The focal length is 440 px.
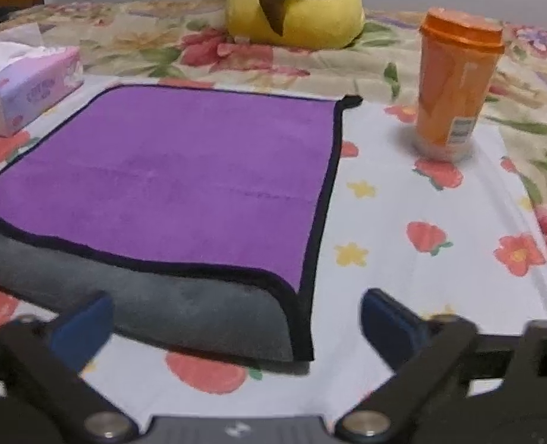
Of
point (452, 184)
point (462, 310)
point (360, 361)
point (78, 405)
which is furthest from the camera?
point (452, 184)

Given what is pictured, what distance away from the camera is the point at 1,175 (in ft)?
1.133

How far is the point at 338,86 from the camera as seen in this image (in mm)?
565

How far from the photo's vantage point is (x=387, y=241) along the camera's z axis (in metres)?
0.308

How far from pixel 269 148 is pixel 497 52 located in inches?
8.82

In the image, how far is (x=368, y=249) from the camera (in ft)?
0.994

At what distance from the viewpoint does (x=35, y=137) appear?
41.5 centimetres

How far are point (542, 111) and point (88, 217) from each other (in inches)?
23.82

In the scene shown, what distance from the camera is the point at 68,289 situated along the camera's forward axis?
24.2 cm

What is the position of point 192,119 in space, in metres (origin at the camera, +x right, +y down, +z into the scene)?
(-0.083, -0.105, 0.438)

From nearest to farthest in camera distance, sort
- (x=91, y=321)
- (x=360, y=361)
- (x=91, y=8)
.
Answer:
(x=91, y=321), (x=360, y=361), (x=91, y=8)

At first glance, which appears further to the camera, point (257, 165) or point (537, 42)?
point (537, 42)

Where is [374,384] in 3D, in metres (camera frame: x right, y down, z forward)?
(0.054, 0.087, 0.219)

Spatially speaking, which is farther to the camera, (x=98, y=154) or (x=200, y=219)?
(x=98, y=154)

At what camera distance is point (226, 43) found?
2.165 feet

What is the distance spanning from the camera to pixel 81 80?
519mm

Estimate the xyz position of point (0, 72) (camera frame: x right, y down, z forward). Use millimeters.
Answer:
(-309, -168, 410)

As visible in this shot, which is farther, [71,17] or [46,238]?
[71,17]

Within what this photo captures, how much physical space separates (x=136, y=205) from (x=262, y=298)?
0.152m

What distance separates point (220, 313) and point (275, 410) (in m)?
0.059

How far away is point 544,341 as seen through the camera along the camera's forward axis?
7.8cm

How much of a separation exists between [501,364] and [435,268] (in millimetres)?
211

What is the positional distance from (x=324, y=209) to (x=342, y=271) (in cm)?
6.1
